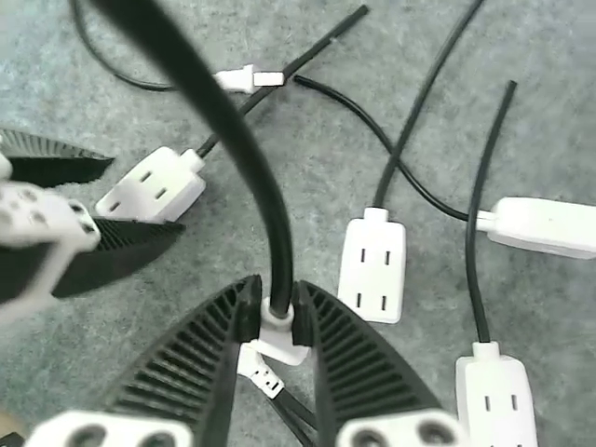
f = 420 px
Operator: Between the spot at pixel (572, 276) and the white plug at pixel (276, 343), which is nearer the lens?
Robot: The white plug at pixel (276, 343).
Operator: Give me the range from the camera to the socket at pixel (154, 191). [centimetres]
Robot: 21.3 centimetres.
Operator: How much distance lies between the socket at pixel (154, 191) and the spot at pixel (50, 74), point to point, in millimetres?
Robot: 112 millimetres.
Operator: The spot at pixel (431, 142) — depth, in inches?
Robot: 9.1 inches.
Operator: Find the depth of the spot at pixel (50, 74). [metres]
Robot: 0.254 metres.
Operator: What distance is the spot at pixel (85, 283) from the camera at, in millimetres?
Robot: 159 millimetres.
